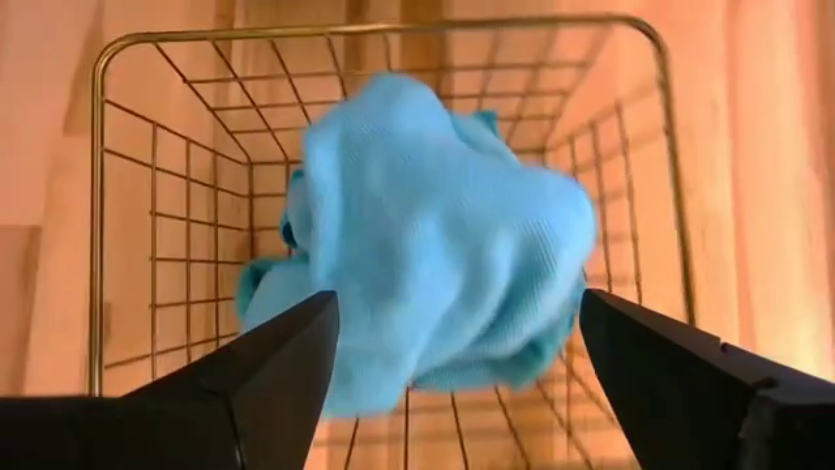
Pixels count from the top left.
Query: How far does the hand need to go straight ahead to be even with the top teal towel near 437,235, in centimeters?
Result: around 5.8 centimeters
